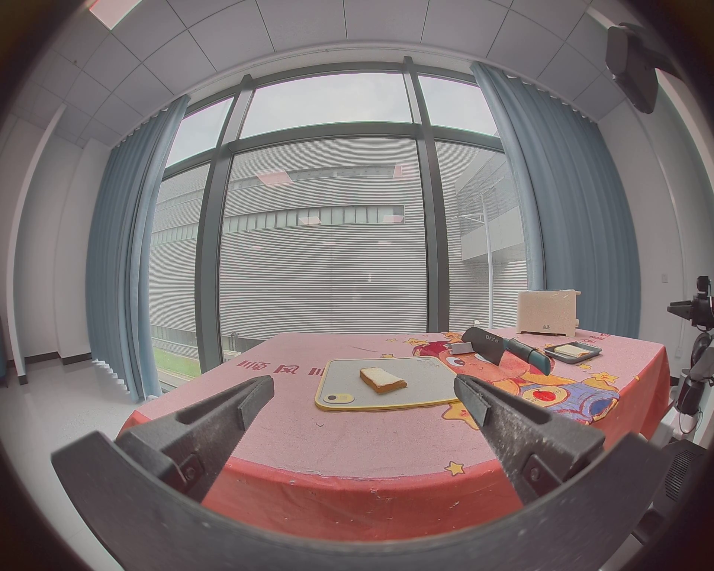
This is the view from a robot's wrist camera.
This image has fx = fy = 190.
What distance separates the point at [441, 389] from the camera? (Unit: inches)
~11 in

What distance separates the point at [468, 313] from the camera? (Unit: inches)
~41 in

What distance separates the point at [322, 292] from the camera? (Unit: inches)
~44 in

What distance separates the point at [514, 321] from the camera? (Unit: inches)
~40 in

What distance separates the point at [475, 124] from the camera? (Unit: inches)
~42 in

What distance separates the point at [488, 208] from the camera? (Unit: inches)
~41 in

